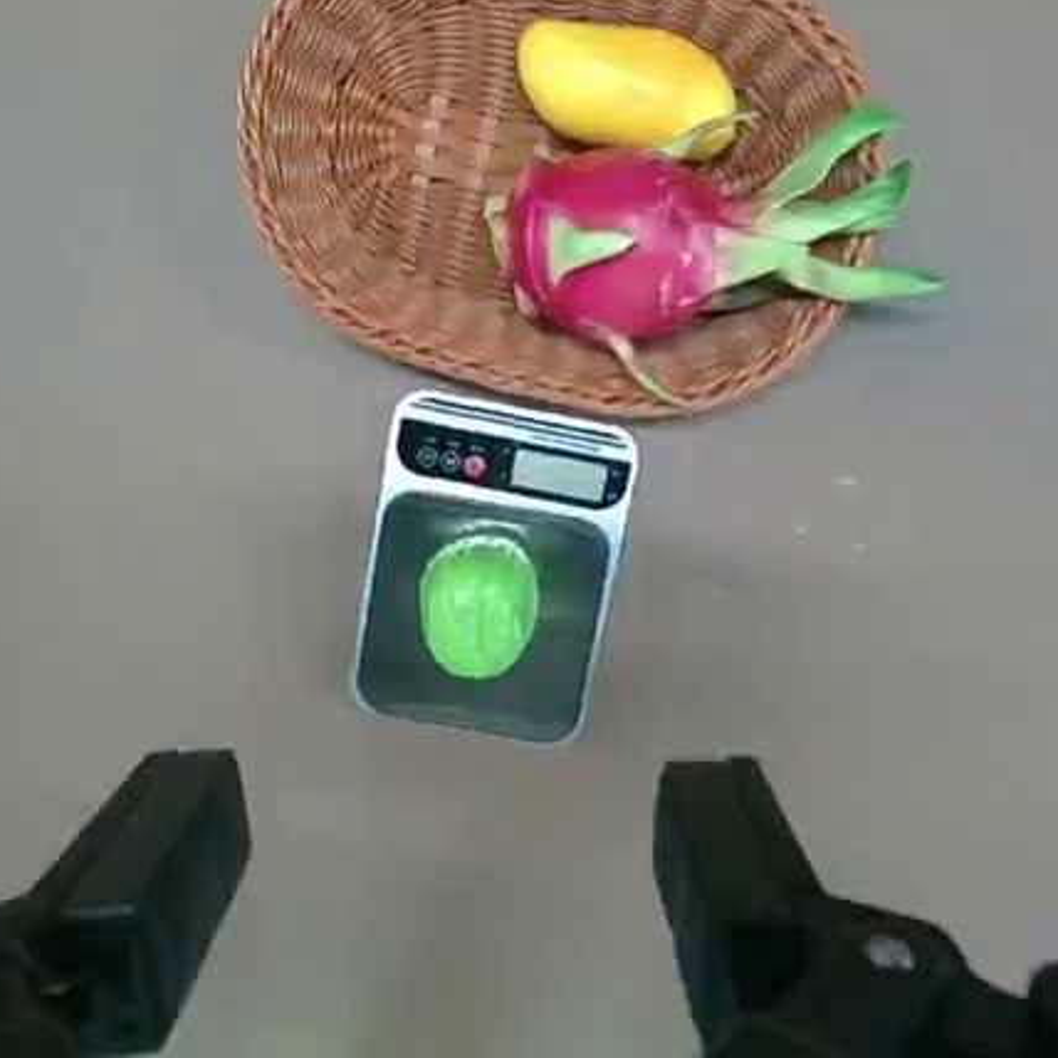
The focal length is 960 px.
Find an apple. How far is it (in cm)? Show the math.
Pixel: (478, 606)
Endpoints: (479, 537), (479, 678)
Apparent span = 678 - 537 = 141 px
True span: about 7.9 cm
Distance from the camera = focal length * true span / apparent span = 960 * 7.9 / 141 = 53.8 cm
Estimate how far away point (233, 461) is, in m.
0.597
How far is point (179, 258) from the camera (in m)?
0.581
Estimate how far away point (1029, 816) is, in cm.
61.4
